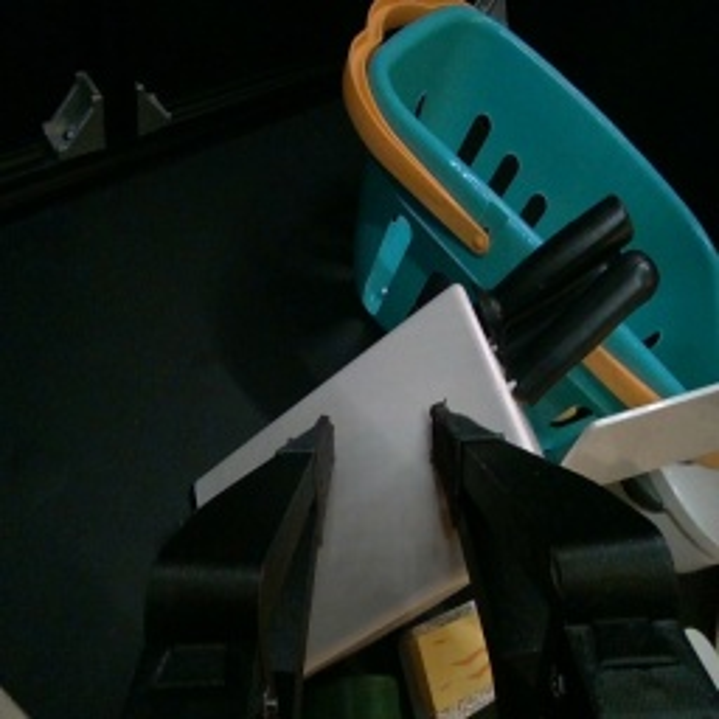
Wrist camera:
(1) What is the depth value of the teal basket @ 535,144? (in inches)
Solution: 12.9 inches
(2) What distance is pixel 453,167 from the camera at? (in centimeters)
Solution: 20.4 centimeters
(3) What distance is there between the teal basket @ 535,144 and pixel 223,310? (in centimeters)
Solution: 24.4 centimeters
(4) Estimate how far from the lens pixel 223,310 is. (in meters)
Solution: 0.285 meters
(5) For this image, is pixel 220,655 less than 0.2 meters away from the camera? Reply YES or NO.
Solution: YES
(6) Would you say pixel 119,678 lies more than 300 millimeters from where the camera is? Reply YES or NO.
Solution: NO
